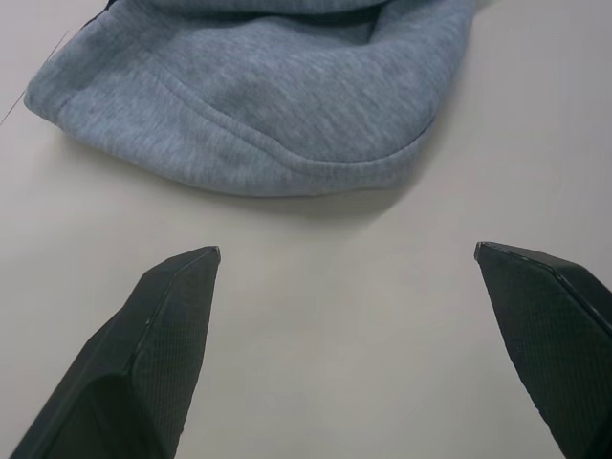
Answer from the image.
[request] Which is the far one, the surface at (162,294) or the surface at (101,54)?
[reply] the surface at (101,54)
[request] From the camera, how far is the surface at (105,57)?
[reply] 7.3 inches
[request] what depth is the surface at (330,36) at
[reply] 7.3 inches
